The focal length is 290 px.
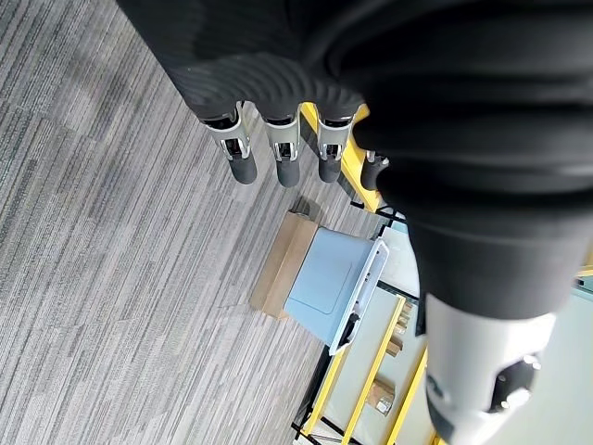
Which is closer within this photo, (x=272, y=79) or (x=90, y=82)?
(x=272, y=79)

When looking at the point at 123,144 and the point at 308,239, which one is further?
the point at 308,239

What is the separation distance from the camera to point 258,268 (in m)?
1.067

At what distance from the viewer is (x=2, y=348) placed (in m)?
0.505

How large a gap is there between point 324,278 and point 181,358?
51.9 cm

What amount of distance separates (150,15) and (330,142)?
0.334ft

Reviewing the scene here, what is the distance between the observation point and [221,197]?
804 millimetres

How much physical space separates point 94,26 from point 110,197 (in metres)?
0.280

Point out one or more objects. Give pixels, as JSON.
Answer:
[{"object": "box", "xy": [326, 284]}]

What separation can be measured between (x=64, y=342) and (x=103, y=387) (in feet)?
0.584

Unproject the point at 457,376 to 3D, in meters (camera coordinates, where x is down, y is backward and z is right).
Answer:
(0.032, -0.068, 0.036)

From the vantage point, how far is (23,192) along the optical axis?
1.505 feet

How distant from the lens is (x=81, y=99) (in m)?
0.468

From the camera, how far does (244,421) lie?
1.386m

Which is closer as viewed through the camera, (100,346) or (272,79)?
(272,79)

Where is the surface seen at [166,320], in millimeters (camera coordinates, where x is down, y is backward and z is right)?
(220, -787, -370)

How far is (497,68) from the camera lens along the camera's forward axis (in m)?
0.043

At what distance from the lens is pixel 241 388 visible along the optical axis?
4.124 feet
